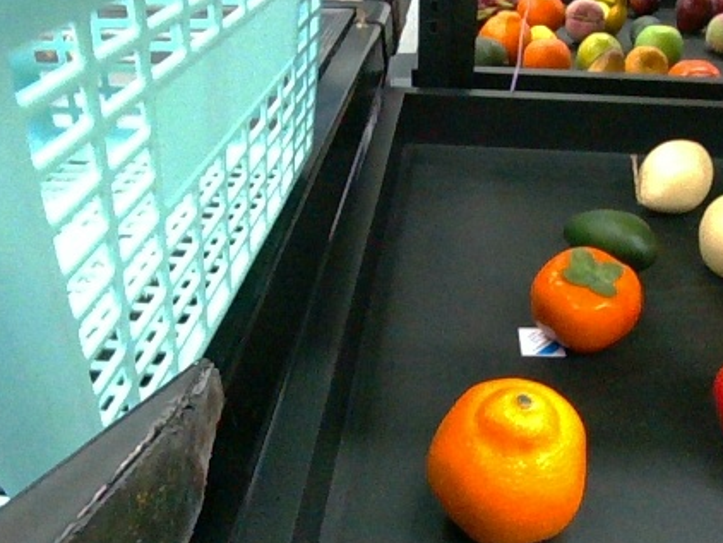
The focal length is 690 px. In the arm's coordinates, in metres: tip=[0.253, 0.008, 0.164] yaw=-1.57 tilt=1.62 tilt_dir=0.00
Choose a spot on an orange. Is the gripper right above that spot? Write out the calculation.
Orange: pixel (507, 458)
Where the gripper would land: below the picture
Error right in the picture ≈ 0.044 m
Error up in the picture ≈ 0.209 m
Picture right, in the arm's axes = (cos(yaw), sin(yaw)) = (cos(-1.57), sin(-1.57)) = (0.001, -1.000)
Picture up, in the arm's axes = (-sin(yaw), cos(yaw)) = (1.000, 0.001)
Move = error right × picture right + error up × picture up = 0.044 × (0.001, -1.000) + 0.209 × (1.000, 0.001) = (0.209, -0.044) m
Target = tip + move = (0.253, 0.008) + (0.209, -0.044) = (0.462, -0.036) m
Length of the move = √(0.209² + (-0.044)²) = 0.214 m
Lined up (within 0.02 m)? 0.214 ≥ 0.02, so no
